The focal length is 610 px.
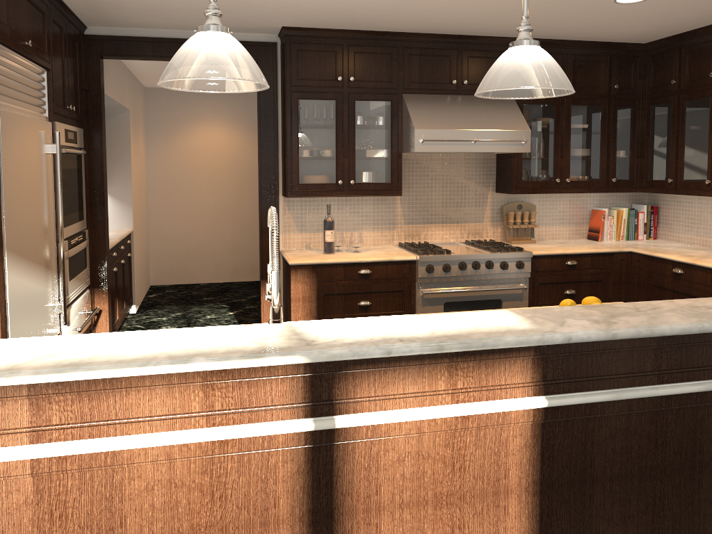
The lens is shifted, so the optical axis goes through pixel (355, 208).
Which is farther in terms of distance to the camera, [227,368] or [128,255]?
[128,255]

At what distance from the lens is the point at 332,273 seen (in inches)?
173

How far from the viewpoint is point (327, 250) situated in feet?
15.2

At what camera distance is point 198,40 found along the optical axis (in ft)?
5.57

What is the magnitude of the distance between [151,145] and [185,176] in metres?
0.57

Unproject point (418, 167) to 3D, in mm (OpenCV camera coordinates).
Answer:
(525, -348, 5117)

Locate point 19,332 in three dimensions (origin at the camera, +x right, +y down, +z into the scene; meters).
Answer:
(-1.58, 0.58, 2.88)

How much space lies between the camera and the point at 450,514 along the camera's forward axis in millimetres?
1754

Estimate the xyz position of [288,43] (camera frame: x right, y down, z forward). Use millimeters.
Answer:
(-499, -1218, 4515)

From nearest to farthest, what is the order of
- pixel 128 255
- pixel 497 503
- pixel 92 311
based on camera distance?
pixel 497 503 → pixel 92 311 → pixel 128 255

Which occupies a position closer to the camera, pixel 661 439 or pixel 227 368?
pixel 227 368

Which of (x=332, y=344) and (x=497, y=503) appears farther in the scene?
(x=497, y=503)

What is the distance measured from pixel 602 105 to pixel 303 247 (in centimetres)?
275

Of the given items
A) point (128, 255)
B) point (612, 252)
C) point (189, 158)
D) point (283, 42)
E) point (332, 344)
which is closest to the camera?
point (332, 344)

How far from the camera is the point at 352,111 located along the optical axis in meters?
4.66

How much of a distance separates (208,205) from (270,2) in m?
4.78

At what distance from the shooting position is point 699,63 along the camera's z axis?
462 centimetres

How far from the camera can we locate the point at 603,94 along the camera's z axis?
16.8 ft

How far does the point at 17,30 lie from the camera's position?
2.98 metres

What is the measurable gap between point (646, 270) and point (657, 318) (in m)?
3.12

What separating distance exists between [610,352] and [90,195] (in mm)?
3887

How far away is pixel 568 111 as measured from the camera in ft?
16.6

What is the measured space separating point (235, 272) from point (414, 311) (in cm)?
432
